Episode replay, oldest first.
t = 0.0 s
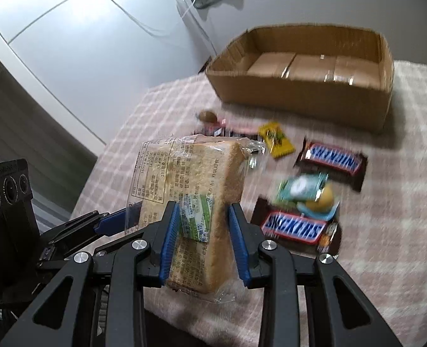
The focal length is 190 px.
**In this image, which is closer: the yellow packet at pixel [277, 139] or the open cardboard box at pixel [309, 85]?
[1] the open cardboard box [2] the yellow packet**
[1]

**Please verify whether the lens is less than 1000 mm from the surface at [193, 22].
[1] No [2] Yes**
[2]

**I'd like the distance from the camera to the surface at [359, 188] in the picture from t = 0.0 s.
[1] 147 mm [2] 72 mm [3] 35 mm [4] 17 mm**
[1]

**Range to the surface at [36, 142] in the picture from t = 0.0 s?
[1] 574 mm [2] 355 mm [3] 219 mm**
[2]

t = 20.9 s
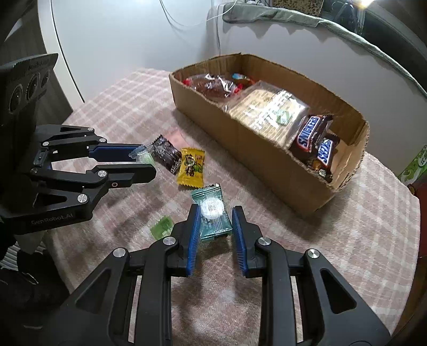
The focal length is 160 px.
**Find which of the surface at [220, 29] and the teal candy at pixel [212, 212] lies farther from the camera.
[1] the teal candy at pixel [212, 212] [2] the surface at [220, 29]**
[2]

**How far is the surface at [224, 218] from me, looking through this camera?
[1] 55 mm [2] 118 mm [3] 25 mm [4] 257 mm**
[2]

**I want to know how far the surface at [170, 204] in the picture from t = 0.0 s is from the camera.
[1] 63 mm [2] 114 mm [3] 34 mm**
[2]

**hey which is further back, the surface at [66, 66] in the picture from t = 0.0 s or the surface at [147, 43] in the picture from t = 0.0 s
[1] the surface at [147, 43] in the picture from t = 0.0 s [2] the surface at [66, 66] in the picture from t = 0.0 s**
[1]

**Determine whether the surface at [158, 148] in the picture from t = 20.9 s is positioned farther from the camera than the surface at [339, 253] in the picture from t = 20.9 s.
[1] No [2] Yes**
[2]

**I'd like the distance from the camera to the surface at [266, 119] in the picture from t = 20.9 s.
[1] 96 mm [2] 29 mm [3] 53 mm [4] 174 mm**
[4]

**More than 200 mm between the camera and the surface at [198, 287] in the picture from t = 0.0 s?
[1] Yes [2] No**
[2]

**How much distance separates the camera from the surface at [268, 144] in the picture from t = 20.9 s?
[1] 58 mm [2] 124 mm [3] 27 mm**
[2]

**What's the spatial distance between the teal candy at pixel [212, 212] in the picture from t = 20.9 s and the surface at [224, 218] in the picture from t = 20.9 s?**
11 mm

